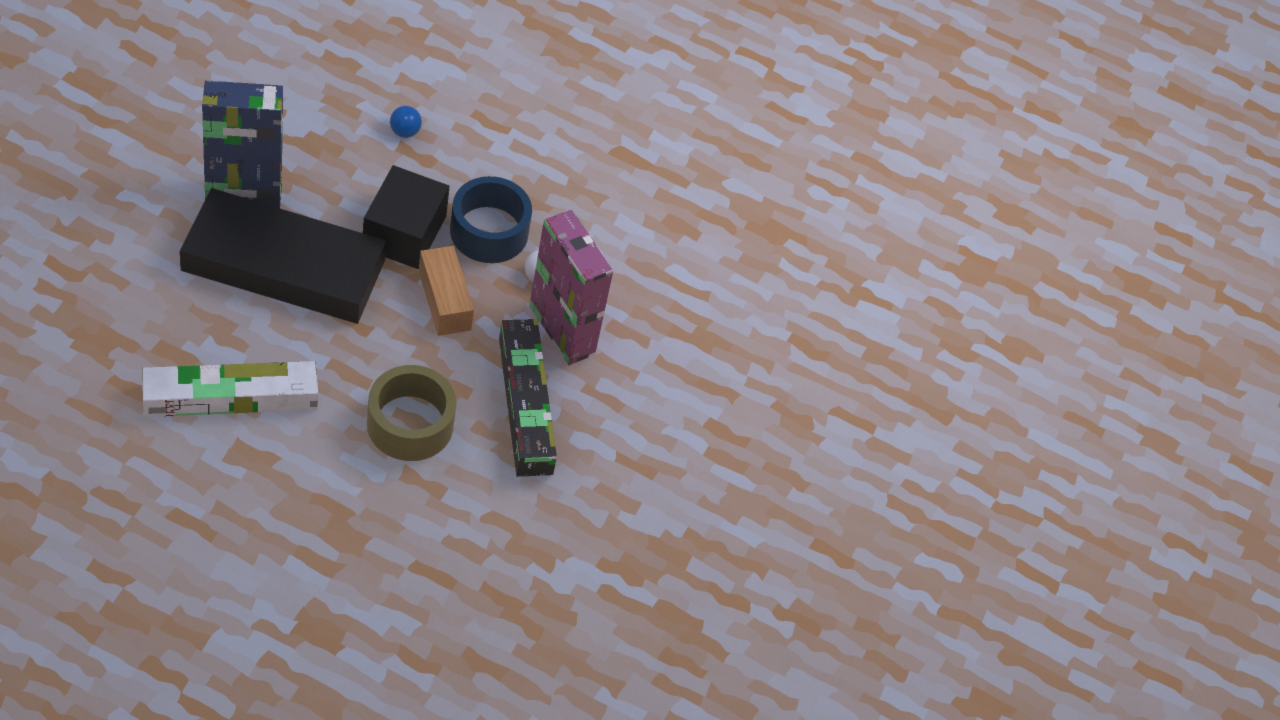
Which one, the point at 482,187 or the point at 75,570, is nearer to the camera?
the point at 75,570

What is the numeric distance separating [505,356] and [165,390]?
15.19 inches

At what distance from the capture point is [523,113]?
2.831 metres

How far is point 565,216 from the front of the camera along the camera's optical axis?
2.531 m

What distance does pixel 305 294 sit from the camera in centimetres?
259.2

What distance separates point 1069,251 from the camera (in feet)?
9.279

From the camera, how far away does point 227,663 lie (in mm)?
2347

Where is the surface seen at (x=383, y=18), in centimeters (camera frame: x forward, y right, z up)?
(288.9, -33.2, 44.1)

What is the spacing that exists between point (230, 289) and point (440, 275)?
0.246 meters

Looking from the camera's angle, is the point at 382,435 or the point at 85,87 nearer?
the point at 382,435

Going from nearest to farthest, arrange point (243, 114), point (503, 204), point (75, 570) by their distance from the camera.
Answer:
1. point (75, 570)
2. point (243, 114)
3. point (503, 204)

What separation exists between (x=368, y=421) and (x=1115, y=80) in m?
1.157

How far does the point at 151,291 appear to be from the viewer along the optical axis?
259.9cm

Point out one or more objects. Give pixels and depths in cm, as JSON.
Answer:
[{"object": "ball", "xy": [405, 121], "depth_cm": 275.1}]

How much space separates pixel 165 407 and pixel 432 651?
41.4 cm

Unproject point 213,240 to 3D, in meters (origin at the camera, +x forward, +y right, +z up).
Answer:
(2.603, -0.497, 0.139)

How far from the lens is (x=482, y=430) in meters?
2.554

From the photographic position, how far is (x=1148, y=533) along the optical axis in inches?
102.45
